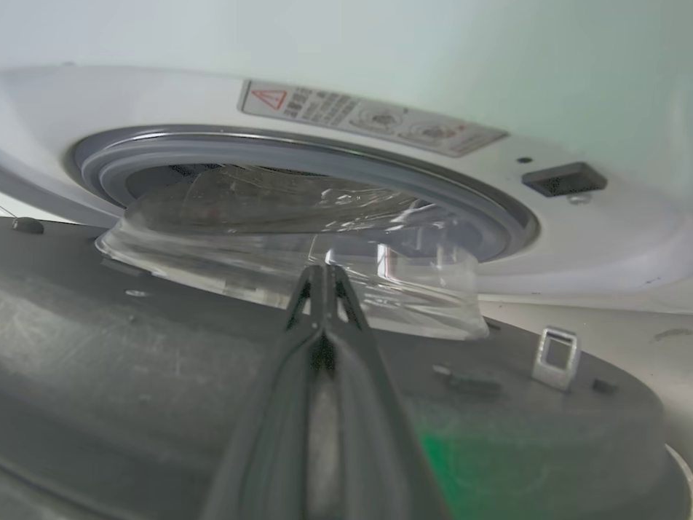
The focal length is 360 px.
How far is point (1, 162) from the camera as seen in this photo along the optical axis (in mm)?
213

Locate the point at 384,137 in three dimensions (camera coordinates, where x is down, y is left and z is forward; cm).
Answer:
(-4.7, -1.4, 13.8)

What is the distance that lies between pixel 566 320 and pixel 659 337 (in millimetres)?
111

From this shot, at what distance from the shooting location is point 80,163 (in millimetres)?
202

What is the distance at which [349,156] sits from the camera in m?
0.156

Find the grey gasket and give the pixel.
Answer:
[292, 154]

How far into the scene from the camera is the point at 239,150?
0.155 m

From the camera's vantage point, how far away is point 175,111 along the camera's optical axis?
0.440ft

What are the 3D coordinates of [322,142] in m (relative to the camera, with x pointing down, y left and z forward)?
(-0.049, 0.010, 0.149)

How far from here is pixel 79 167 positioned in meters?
0.207

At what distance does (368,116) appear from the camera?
12.3 cm

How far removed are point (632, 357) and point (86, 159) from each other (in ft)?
2.148

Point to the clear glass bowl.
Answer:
(292,260)

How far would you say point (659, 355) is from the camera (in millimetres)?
491
